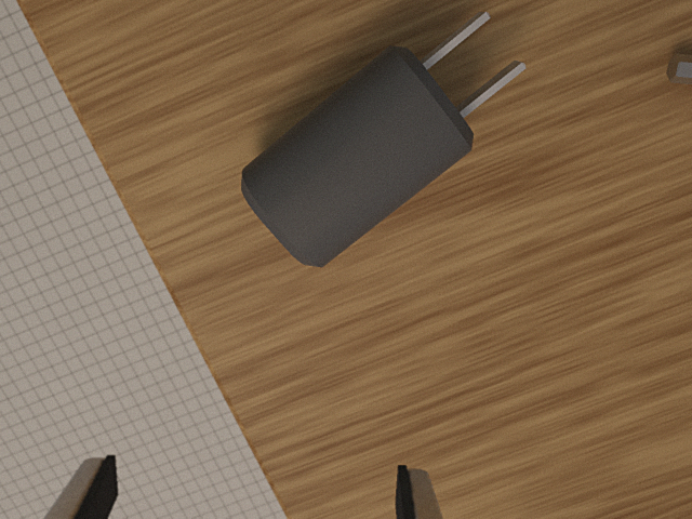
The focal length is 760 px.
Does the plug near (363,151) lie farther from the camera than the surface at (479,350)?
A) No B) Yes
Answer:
A)
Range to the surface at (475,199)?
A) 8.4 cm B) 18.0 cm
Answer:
B)
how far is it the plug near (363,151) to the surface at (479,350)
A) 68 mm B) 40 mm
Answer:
A)
